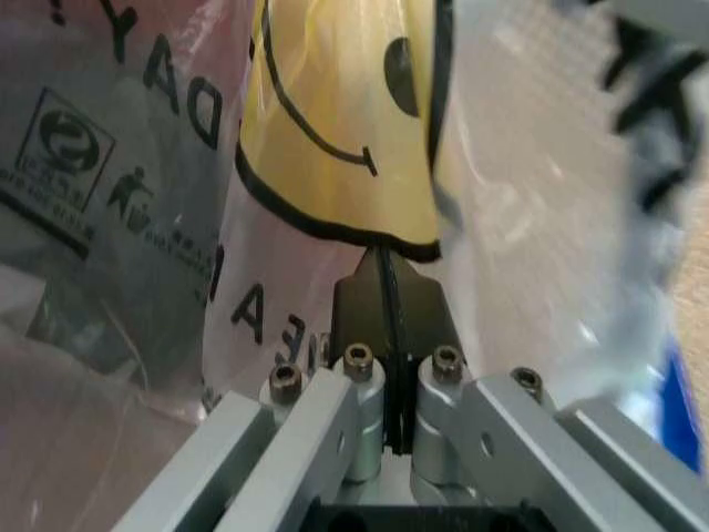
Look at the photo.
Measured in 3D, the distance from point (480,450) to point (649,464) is 2.9 centimetres.
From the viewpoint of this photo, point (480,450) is 7.7 centimetres away.
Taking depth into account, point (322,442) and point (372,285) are 6.1 centimetres apart.
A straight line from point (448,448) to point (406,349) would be 2.1 centimetres long.
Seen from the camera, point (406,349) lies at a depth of 9.8 centimetres.
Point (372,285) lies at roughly 12.4 centimetres from the camera.
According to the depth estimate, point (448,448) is 9.1 centimetres from the camera.
